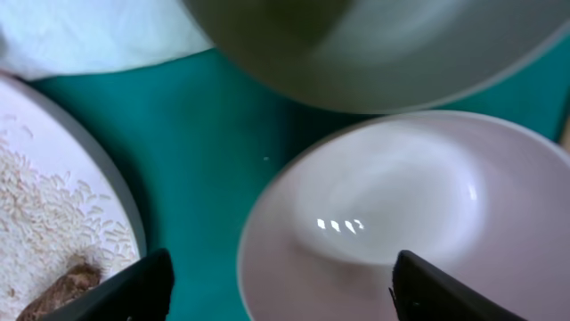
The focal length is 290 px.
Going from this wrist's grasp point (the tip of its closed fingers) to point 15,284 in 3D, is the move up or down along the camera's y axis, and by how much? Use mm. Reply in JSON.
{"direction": "down", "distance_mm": 42}

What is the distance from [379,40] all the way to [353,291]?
0.123 m

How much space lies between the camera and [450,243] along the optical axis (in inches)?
5.68

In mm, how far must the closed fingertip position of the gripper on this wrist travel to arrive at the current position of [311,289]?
63

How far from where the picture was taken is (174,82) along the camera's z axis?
13.1cm

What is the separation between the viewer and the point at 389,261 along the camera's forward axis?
0.494 ft

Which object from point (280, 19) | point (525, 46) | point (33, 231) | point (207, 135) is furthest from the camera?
point (33, 231)

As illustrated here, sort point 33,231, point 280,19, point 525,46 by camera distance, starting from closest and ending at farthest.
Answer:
point 525,46
point 280,19
point 33,231

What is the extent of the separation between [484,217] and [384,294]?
6.3 cm

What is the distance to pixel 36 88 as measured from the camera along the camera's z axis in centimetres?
13.6

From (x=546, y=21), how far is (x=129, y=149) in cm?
16.4

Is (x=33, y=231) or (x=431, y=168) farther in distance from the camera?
(x=33, y=231)

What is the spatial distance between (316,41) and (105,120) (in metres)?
0.107

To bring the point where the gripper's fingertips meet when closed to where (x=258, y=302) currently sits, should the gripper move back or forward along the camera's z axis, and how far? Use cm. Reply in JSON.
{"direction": "forward", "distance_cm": 3.5}

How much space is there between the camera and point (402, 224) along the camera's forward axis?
0.144m

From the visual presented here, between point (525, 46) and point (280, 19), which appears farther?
point (280, 19)

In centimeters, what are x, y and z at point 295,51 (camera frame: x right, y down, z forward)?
(0.5, -4.4, 11.8)

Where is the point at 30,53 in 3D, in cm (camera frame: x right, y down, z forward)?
(-10.7, -4.5, 12.1)

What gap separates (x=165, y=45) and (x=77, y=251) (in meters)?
0.127

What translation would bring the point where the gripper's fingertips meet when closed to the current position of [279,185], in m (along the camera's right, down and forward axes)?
(-0.001, -0.023, 0.040)

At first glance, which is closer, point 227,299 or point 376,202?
point 376,202

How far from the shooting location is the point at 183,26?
0.368 feet

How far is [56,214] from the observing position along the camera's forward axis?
15.4cm

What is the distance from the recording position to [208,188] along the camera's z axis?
0.483 feet

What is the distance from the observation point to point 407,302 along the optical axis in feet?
0.279

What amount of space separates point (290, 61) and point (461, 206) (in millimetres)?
105

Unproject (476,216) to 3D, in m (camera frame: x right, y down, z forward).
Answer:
(0.093, 0.027, 0.137)
